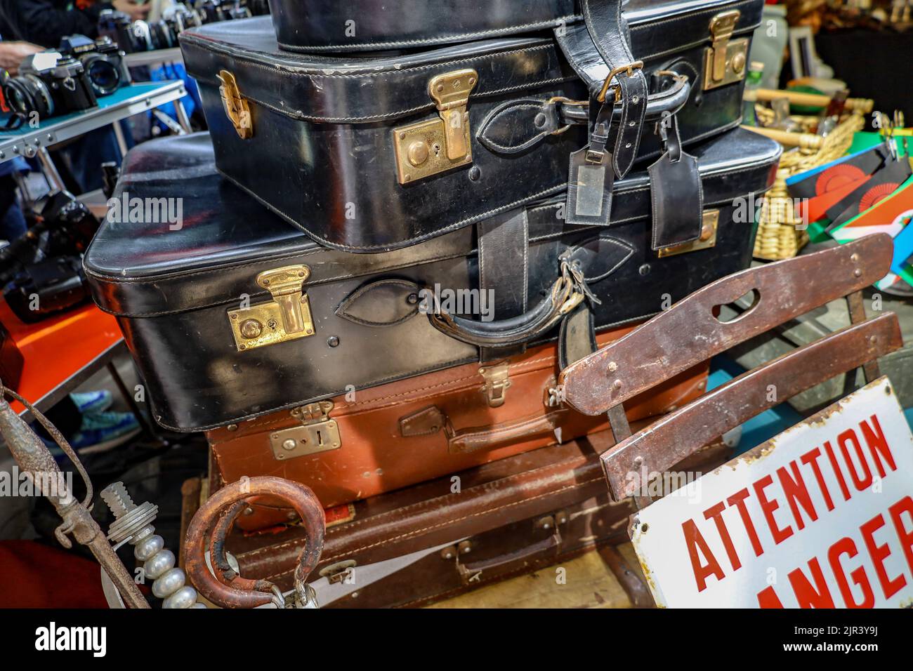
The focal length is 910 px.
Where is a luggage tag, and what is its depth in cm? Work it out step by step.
Position in the image: (675, 191)
Edges: (671, 115), (676, 245)
Apparent size = √((676 − 671)² + (245 − 115)²) = 130 px
Physical size ≈ 12.9 cm
Depth = focal length × physical size ÷ apparent size = 910 × 12.9 ÷ 130 = 90.3 cm
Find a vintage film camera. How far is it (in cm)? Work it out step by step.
Position in the image: (99, 62)
Edges: (70, 35), (125, 85)
Apparent size = √((125 − 70)² + (85 − 35)²) = 74 px
Physical size ≈ 10.6 cm
Depth = focal length × physical size ÷ apparent size = 910 × 10.6 ÷ 74 = 130.4 cm
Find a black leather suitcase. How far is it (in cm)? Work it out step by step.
Position in the image: (374, 304)
Edges: (106, 309), (752, 238)
Apparent size = √((752 − 106)² + (309 − 238)²) = 650 px
Physical size ≈ 62.2 cm
Depth = focal length × physical size ÷ apparent size = 910 × 62.2 ÷ 650 = 87.1 cm
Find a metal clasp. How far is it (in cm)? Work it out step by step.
Position in the image: (437, 133)
Edges: (407, 182), (470, 69)
Apparent size = √((470 − 407)² + (182 − 69)²) = 129 px
Physical size ≈ 11.3 cm
Depth = focal length × physical size ÷ apparent size = 910 × 11.3 ÷ 129 = 79.7 cm
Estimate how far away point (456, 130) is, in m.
0.796
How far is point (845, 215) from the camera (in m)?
1.089
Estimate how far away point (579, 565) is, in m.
1.025
